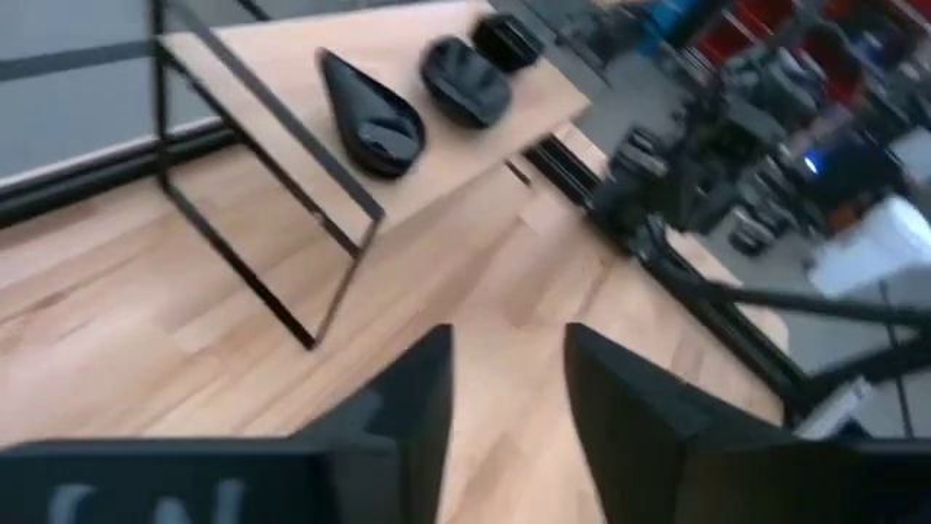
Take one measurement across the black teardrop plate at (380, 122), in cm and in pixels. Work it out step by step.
Physical span ≈ 4.9 cm
Opposite edges: (343, 143), (382, 85)
Apparent span = √((382 − 343)² + (143 − 85)²) = 70 px
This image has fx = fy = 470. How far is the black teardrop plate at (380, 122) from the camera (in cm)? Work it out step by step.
Distance = focal length × physical span / apparent span = 470 × 4.9 / 70 = 32.9 cm
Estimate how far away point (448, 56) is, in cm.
40.5
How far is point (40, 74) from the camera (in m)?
1.28
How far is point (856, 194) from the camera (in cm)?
334.2
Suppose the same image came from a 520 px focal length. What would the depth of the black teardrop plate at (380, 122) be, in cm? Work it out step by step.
Distance = focal length × physical span / apparent span = 520 × 4.9 / 70 = 36.4 cm
